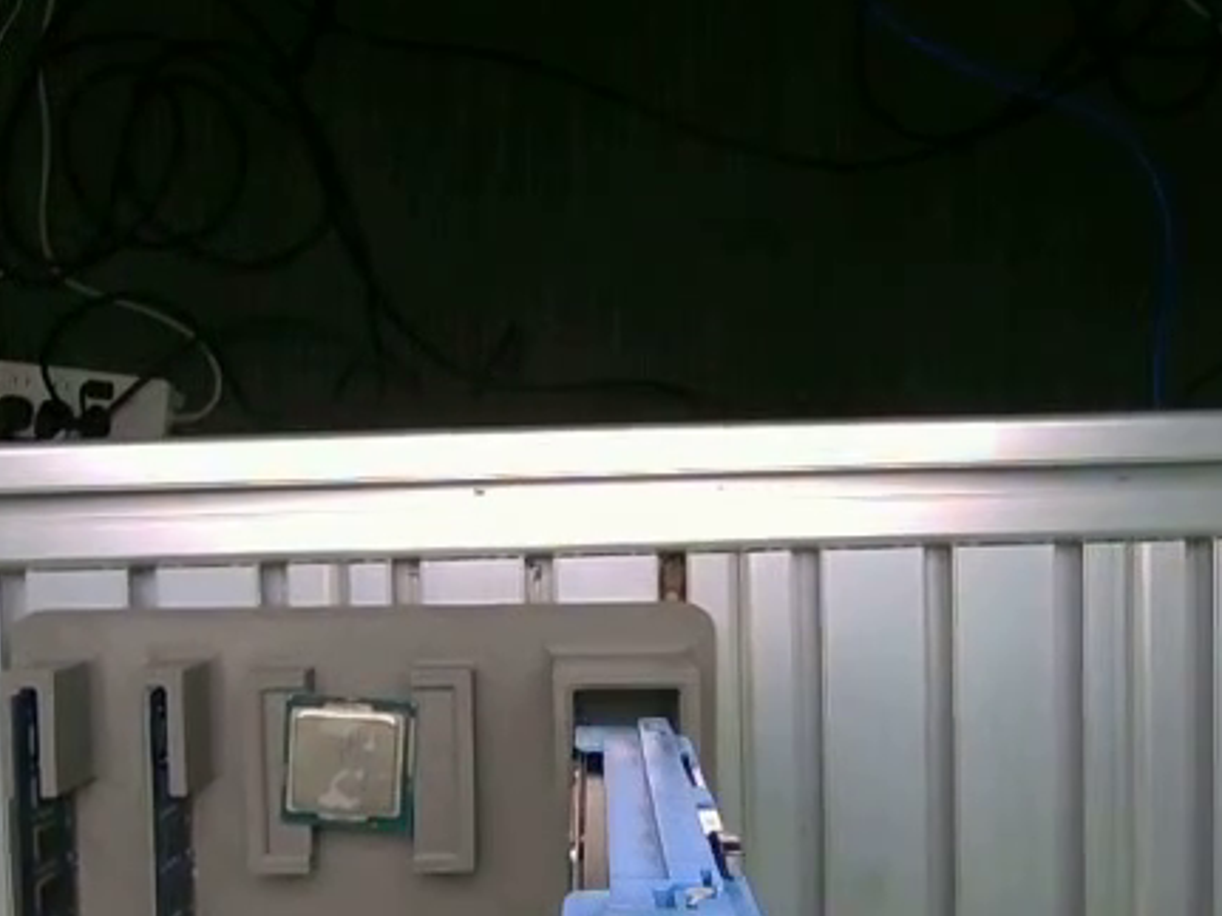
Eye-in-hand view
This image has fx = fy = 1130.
Q: If the camera panned right, would the processor chip @ column 350, row 764's distance from the centre of the view grow?
A: yes
Q: If the processor chip @ column 350, row 764 gets towed away from the middle of the image, which side goes last, right or left?
A: right
